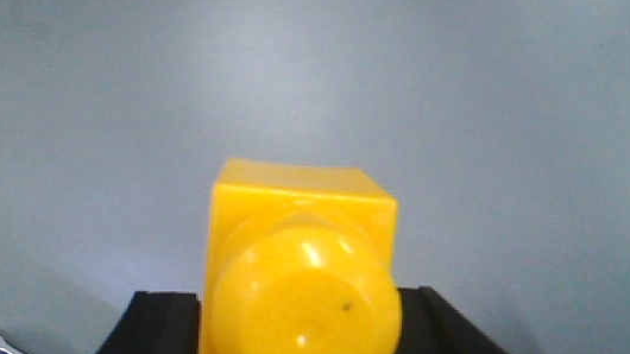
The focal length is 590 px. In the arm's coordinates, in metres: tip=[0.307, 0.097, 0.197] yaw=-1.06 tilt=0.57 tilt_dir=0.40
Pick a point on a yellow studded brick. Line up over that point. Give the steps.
Yellow studded brick: pixel (301, 255)
Spot straight below the gripper: (281, 325)
Gap right in the image ≈ 0.000 m
Gap up in the image ≈ 0.013 m
Image right, in the arm's axes = (cos(yaw), sin(yaw)) = (cos(-1.06), sin(-1.06)) = (0.489, -0.872)
Image up, in the arm's axes = (-sin(yaw), cos(yaw)) = (0.872, 0.489)
Move = gap right × image right + gap up × image up = 0.000 × (0.489, -0.872) + 0.013 × (0.872, 0.489) = (0.011, 0.006) m
Goal = tip + move = (0.307, 0.097) + (0.011, 0.006) = (0.318, 0.103) m
Distance to move = √(0.011² + 0.006²) = 0.013 m
Lined up already (within 0.02 m)? 0.013 < 0.02, so yes
